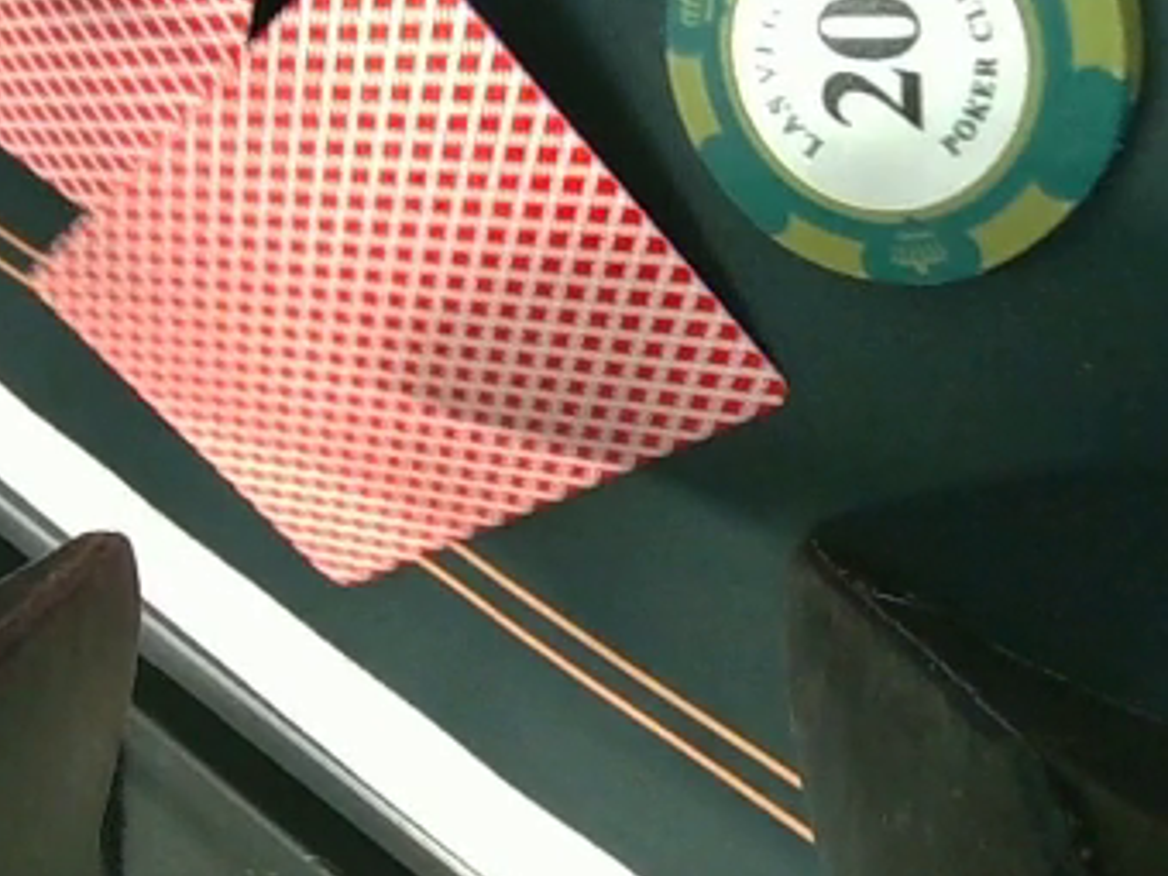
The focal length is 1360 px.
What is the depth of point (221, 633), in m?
0.252
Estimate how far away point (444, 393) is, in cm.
16.1
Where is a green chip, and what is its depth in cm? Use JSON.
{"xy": [901, 32], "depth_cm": 10.8}
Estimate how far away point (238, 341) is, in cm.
17.5
